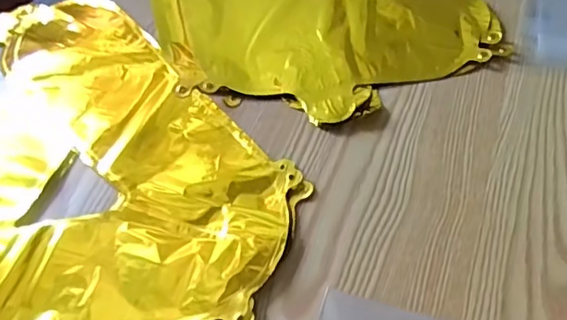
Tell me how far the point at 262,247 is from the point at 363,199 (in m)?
0.081

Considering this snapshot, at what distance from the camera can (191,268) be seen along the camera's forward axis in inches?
14.99

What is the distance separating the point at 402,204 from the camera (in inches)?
15.31

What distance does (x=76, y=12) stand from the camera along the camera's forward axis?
0.579 metres

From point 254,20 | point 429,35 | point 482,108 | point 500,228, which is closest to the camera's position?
point 500,228

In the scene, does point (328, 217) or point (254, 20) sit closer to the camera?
point (328, 217)

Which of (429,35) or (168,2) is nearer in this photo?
(429,35)

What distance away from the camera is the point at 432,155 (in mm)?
407

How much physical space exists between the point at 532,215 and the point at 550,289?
2.16 inches

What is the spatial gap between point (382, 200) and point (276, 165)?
0.279 feet

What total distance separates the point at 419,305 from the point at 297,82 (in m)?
0.216

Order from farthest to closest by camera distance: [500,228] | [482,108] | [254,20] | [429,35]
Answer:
[254,20] → [429,35] → [482,108] → [500,228]

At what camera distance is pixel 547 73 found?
43.6 cm

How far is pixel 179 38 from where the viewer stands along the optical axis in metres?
0.519

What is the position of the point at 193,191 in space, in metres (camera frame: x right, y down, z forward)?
(-0.065, 0.023, 0.421)

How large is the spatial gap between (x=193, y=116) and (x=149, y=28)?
138mm

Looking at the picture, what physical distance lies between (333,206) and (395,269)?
0.065 meters

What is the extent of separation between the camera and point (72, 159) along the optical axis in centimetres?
46.0

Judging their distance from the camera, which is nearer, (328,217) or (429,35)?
(328,217)

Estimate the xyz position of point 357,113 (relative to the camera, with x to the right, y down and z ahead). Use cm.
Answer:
(6.2, -3.8, 44.0)

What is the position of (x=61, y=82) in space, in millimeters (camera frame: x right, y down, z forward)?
(-201, -72, 530)

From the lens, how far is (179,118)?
0.465m

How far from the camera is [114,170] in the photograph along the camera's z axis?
0.448m
